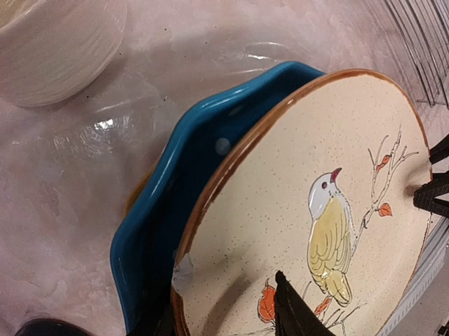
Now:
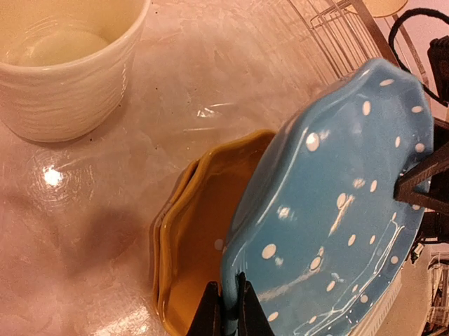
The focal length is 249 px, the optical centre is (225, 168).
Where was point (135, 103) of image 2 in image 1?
[139, 49]
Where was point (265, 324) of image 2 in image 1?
on the gripper
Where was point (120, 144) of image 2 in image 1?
[121, 98]
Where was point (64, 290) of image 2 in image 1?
[67, 258]
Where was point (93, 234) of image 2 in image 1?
[93, 201]
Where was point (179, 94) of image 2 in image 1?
[195, 33]
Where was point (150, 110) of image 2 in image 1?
[157, 55]
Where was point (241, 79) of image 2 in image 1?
[277, 13]
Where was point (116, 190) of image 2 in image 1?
[116, 152]
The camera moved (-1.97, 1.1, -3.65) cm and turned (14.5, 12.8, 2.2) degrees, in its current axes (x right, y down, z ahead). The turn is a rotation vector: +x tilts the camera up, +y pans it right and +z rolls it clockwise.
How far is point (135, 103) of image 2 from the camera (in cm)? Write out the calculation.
Match in image 1: (139, 49)
Lens distortion: too large to triangulate
Estimated depth ≈ 17.0 cm
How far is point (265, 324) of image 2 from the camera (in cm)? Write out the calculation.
Match in image 1: it moves with the camera, so can't triangulate
Estimated depth ≈ 6.3 cm
